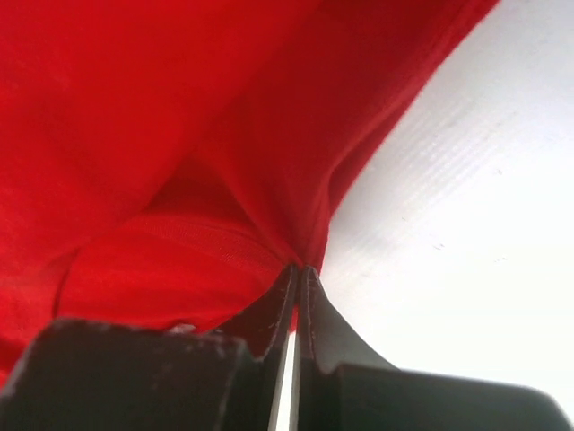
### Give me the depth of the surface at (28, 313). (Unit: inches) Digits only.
6.8

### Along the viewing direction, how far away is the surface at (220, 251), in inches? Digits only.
6.0

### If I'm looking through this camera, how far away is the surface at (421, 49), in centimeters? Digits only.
10.8

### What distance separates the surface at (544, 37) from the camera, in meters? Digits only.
0.106

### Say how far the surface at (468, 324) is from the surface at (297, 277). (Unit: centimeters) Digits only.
12.6

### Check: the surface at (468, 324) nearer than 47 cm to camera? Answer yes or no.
Yes.

